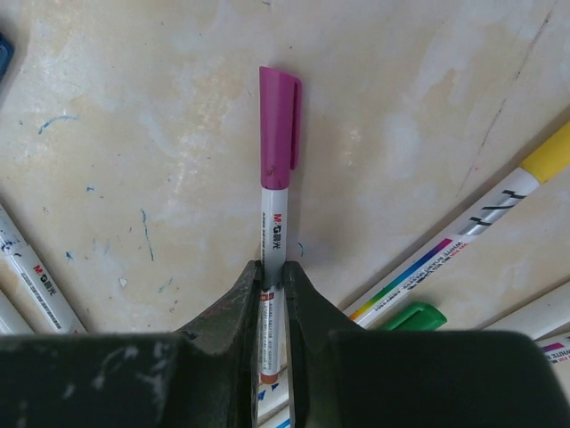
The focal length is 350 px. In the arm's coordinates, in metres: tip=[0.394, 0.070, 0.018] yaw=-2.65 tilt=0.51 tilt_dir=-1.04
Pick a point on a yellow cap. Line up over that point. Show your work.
Yellow cap: pixel (549, 160)
Going straight down, the gripper lands at: (276, 260)
Gap right in the image ≈ 0.098 m
Gap up in the image ≈ 0.049 m
Image right, in the arm's axes = (cos(yaw), sin(yaw)) = (cos(-2.65), sin(-2.65)) = (-0.882, -0.472)
Image up, in the arm's axes = (-sin(yaw), cos(yaw)) = (0.472, -0.882)
Move = gap right × image right + gap up × image up = 0.098 × (-0.882, -0.472) + 0.049 × (0.472, -0.882) = (-0.063, -0.089) m
Goal = tip + move = (0.394, 0.070) + (-0.063, -0.089) = (0.331, -0.019) m
Length of the move = √((-0.063)² + (-0.089)²) = 0.109 m
Already lined up (within 0.02 m)? 0.109 ≥ 0.02, so no
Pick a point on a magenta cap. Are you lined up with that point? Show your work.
Magenta cap: pixel (280, 88)
Going straight down, the gripper lands at: (276, 260)
Gap right in the image ≈ 0.002 m
Gap up in the image ≈ 0.071 m
Image right, in the arm's axes = (cos(yaw), sin(yaw)) = (cos(-2.65), sin(-2.65)) = (-0.882, -0.472)
Image up, in the arm's axes = (-sin(yaw), cos(yaw)) = (0.472, -0.882)
Move = gap right × image right + gap up × image up = 0.002 × (-0.882, -0.472) + 0.071 × (0.472, -0.882) = (0.032, -0.064) m
Goal = tip + move = (0.394, 0.070) + (0.032, -0.064) = (0.426, 0.006) m
Length of the move = √(0.032² + (-0.064)²) = 0.072 m
Lined up (within 0.02 m)? 0.072 ≥ 0.02, so no
